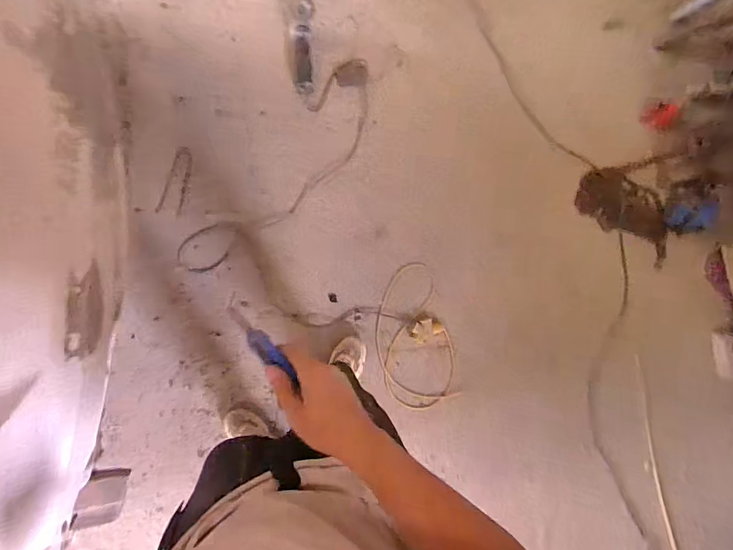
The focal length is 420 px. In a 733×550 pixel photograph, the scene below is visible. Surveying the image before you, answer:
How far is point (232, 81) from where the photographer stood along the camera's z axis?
4.740ft

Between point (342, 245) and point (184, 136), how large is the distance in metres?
0.640

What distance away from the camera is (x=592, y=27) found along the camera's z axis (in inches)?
71.11

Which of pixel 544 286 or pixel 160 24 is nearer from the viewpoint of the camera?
pixel 160 24

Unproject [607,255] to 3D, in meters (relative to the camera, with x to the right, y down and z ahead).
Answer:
(0.981, -0.081, 1.714)

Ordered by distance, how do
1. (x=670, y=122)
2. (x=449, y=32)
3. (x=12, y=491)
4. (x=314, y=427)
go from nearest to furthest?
1. (x=314, y=427)
2. (x=12, y=491)
3. (x=670, y=122)
4. (x=449, y=32)

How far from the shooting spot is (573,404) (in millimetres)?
1709

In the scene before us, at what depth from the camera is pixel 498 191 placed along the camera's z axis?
6.609 feet

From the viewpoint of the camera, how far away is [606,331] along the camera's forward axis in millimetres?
1694

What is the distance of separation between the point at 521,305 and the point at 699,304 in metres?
0.668

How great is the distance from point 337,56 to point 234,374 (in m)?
1.154

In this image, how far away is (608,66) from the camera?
178.5cm

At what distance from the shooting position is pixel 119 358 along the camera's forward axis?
1353 mm

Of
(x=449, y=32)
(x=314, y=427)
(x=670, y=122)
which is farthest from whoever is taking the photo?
(x=449, y=32)

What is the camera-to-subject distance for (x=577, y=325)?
1798 mm

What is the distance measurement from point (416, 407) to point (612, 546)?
92.9 centimetres

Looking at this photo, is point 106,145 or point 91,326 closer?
point 91,326

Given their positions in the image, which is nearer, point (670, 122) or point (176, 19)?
point (176, 19)

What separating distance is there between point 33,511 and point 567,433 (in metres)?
1.722

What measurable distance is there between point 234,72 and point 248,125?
7.30 inches

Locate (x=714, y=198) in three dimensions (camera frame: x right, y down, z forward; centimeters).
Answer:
(124.7, -27.3, 150.8)

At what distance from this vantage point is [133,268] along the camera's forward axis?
136.2cm

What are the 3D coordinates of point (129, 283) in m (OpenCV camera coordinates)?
(-0.768, 0.027, 1.362)
